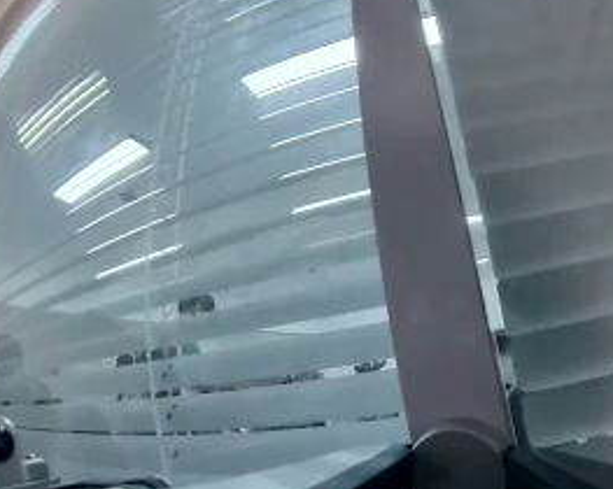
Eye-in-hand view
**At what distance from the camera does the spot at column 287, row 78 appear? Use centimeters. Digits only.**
24

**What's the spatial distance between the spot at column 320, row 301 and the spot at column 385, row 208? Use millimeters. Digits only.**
75

